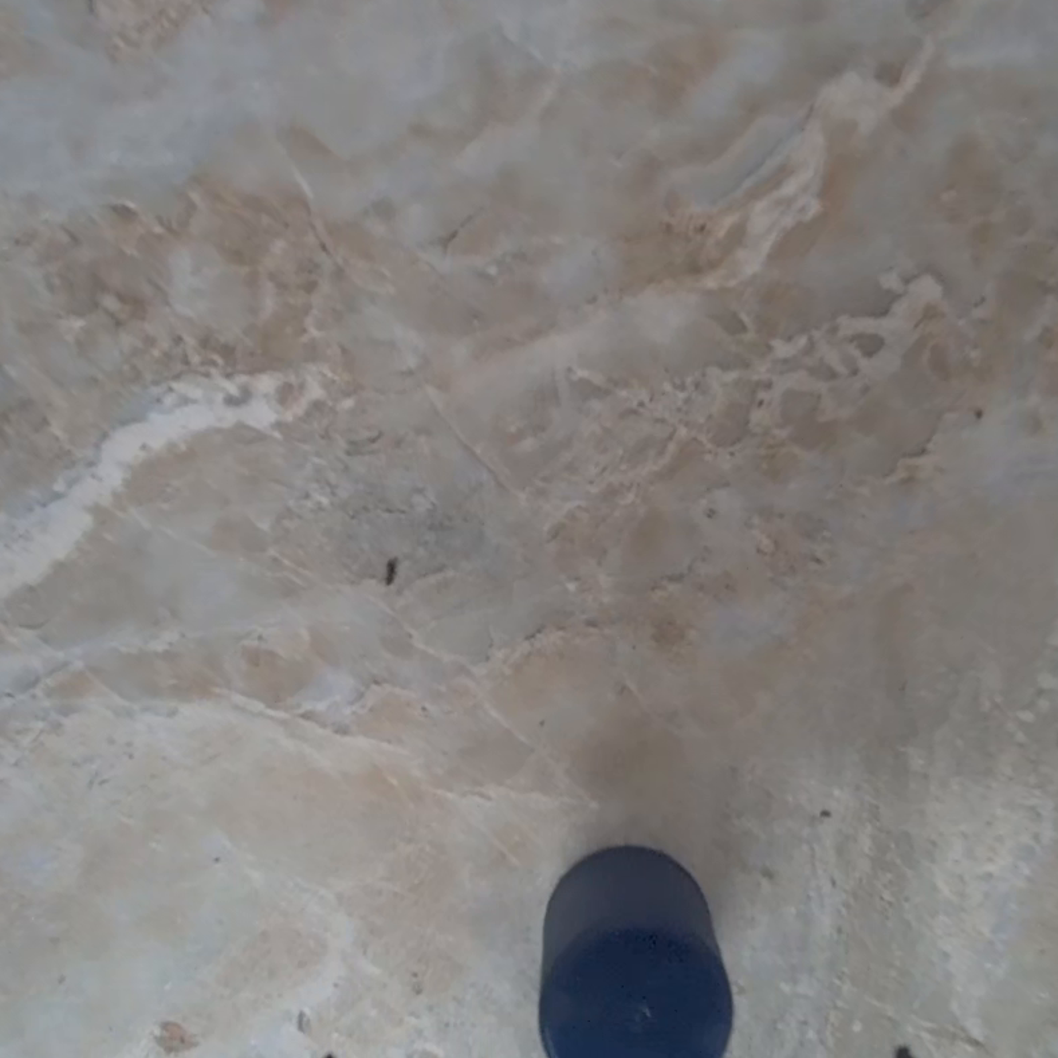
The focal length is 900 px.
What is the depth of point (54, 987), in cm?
13.7
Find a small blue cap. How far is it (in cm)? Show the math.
Pixel: (636, 983)
Edges: (539, 980), (730, 980)
Size in pixels = 730 - 539 = 191 px
True size ≈ 2.4 cm
Depth = focal length * true size / size in pixels = 900 * 2.4 / 191 = 11.3 cm
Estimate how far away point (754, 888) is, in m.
0.139
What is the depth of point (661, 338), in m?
0.132
